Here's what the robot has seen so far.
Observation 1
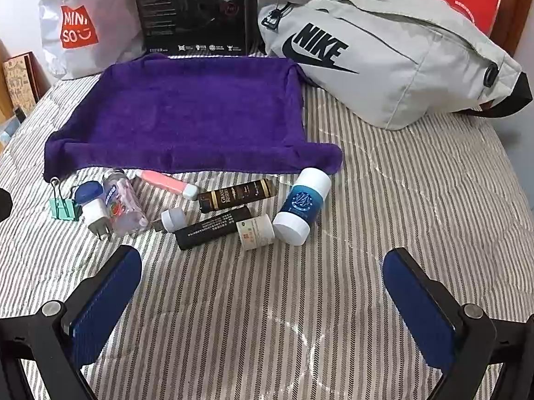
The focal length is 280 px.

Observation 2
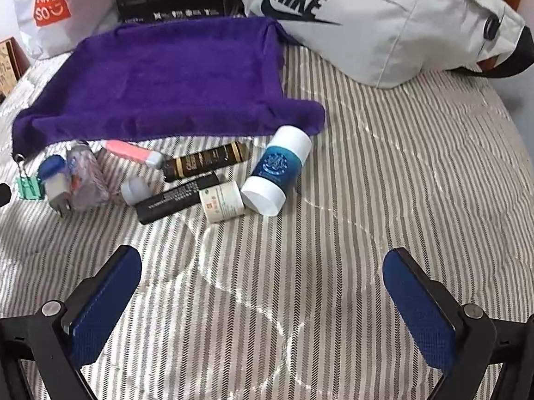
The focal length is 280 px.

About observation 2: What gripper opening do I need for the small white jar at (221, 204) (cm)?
Roughly 3.1 cm
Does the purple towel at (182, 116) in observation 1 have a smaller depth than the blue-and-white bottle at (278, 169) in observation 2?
No
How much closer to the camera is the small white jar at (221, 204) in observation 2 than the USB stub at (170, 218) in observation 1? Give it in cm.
4.8 cm
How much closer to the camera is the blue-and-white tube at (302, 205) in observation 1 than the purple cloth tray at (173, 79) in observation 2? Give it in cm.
8.3 cm
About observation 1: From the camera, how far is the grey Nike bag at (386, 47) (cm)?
Roughly 30.5 cm
